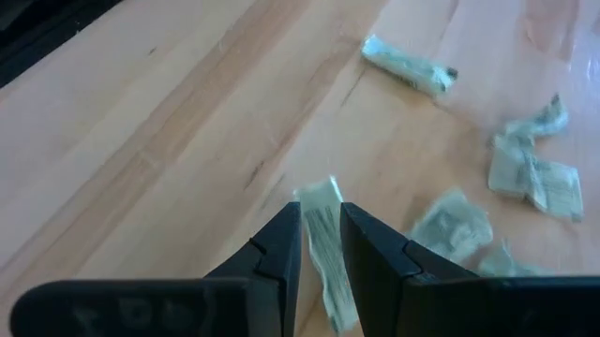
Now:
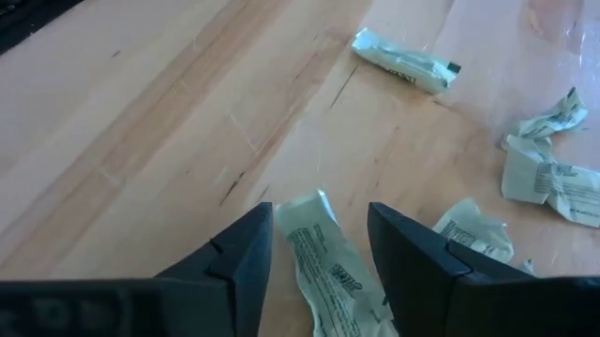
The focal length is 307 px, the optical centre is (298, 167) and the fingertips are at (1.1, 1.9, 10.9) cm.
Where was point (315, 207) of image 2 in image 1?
[326, 191]
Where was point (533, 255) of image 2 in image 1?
[511, 237]
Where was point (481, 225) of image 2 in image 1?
[467, 211]
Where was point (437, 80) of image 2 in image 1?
[436, 84]
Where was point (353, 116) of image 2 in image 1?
[361, 115]
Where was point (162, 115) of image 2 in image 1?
[194, 108]
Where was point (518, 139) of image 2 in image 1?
[505, 138]
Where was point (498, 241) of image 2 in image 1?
[480, 225]
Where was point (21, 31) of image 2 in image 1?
[68, 29]
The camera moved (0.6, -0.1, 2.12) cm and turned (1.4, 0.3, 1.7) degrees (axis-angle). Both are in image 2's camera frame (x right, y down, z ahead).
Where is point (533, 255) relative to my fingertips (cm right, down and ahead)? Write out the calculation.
In image 1: (511, 237)
Lens distortion: small
Corrected for the turn = (511, 237) rotated by (-1.4, -0.3, -1.7) degrees = (512, 238)
Shift in x = 512 - 533 = -21 px
Pixels from centre = 512 - 298 = 214 px
Depth = (focal length · move right - pixels from centre · move ahead) / shift = (307 · 0.6 - 214 · 2.12) / (-21) = (184.2 - 453.68) / (-21) = -269.48 / (-21) = 12.8 cm
Right of the camera ≈ 9.9 cm
Down from the camera ≈ 3.8 cm
From the fingertips = (right, down, depth) - fingertips = (9.9, 3.8, 12.8) - (1.1, 1.9, 10.9) = (8.8, 1.9, 1.9) cm
Between the fingers? no
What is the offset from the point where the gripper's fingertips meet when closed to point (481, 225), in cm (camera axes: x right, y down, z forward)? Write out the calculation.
In image 1: (467, 211)
Lens distortion: small
Corrected for the turn = (467, 211) rotated by (-1.4, -0.3, -1.7) degrees = (467, 214)
Shift in x = 467 - 481 = -14 px
Pixels from centre = 467 - 298 = 169 px
Depth = (focal length · move right - pixels from centre · move ahead) / shift = (307 · 0.6 - 169 · 2.12) / (-14) = (184.2 - 358.28) / (-14) = -174.08 / (-14) = 12.4 cm
Right of the camera = (x - centre x) · depth / focal length = (481 - 298) · 12.4 / 307 = 7.4 cm
Down from the camera = (y - centre y) · depth / focal length = (225 - 167) · 12.4 / 307 = 2.3 cm
From the fingertips = (right, down, depth) - fingertips = (7.4, 2.3, 12.4) - (1.1, 1.9, 10.9) = (6.3, 0.4, 1.5) cm
Between the fingers? no
